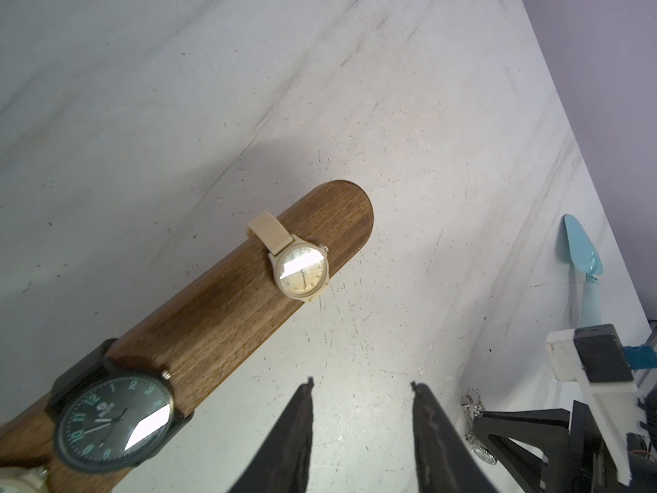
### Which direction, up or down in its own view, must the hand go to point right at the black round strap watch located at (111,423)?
down

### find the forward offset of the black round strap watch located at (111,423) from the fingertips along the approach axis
1.2 cm

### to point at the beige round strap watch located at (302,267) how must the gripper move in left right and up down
3.8 cm to the left, 0.3 cm up

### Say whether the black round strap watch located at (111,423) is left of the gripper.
yes

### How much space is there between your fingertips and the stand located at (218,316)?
9.6 cm

